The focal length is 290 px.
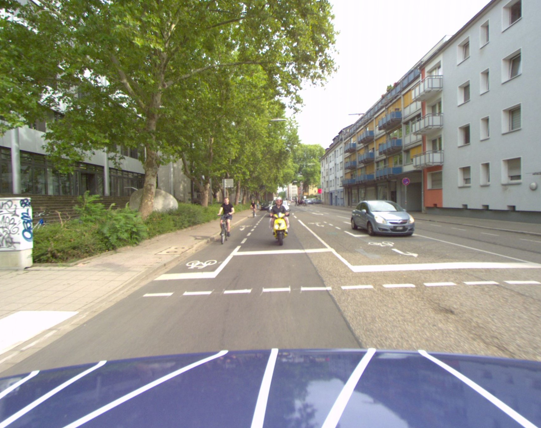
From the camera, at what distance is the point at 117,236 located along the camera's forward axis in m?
8.45

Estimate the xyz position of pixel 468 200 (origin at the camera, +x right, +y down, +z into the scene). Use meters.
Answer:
(12.91, -0.90, 18.40)

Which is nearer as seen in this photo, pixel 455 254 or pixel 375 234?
pixel 455 254

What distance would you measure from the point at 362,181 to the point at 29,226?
3539 cm

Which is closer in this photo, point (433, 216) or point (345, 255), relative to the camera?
point (345, 255)

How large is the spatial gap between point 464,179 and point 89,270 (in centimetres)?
2167

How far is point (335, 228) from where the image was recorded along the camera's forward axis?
15.8 metres

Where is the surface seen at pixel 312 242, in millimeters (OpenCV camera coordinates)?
(1671, 1114, 11294)

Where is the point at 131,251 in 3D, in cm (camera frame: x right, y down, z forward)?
(-455, 122, 956)

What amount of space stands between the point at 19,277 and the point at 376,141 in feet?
119

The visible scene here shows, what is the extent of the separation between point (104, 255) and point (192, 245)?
3.27 m

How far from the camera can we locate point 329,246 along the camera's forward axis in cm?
1026

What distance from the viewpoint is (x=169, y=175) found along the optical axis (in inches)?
1548

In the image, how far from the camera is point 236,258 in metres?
8.74

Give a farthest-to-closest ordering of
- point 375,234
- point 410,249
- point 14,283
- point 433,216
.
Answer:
point 433,216, point 375,234, point 410,249, point 14,283

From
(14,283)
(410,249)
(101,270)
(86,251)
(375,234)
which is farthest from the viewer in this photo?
(375,234)

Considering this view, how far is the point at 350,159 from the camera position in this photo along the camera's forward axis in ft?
157

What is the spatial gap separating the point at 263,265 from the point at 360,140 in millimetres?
35727

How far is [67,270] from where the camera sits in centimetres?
682

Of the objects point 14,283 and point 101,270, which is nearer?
point 14,283

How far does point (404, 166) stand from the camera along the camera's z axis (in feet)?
91.0

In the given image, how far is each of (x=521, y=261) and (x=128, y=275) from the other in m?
9.70

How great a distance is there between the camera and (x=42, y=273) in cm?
674
